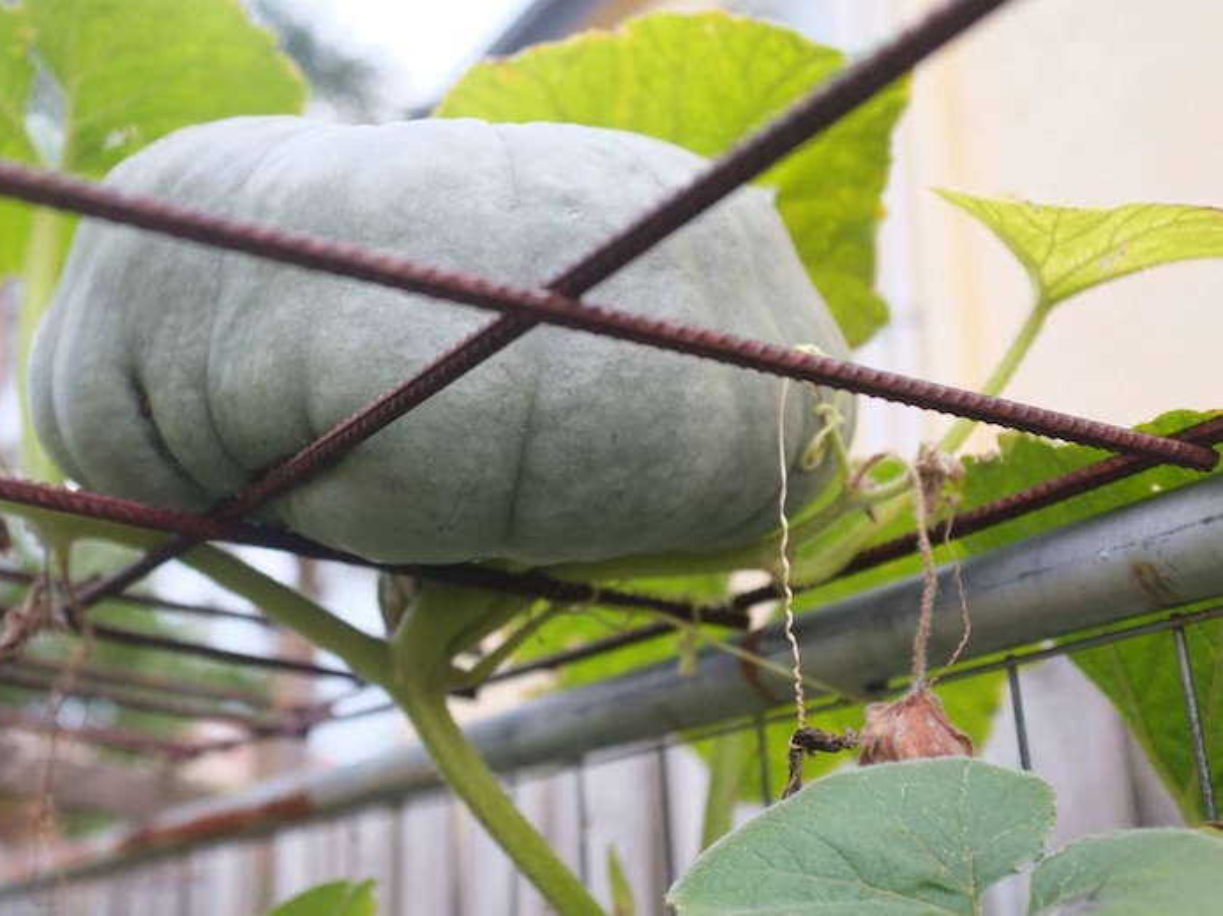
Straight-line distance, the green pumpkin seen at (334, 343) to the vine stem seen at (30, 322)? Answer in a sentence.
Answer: It comes to 21.7cm.
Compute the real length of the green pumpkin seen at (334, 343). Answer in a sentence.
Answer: It's 22.3cm long.
